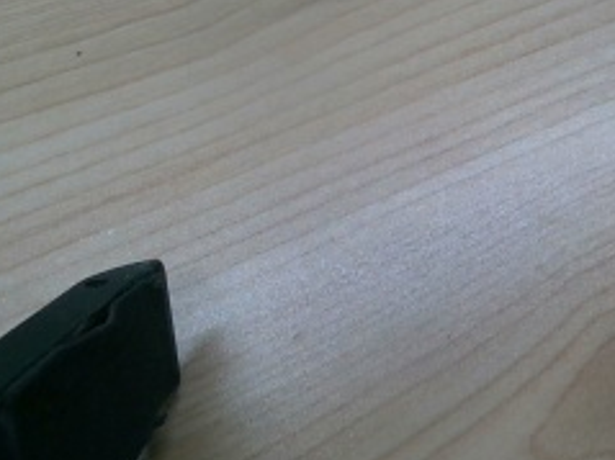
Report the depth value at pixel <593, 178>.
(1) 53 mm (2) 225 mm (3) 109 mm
3

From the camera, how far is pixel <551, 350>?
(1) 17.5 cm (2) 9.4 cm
2

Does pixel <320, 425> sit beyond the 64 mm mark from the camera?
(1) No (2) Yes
2

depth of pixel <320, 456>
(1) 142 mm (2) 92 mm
2

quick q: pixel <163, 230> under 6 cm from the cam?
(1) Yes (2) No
2

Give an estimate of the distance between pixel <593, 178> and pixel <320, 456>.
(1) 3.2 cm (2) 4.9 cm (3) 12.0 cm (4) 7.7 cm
4

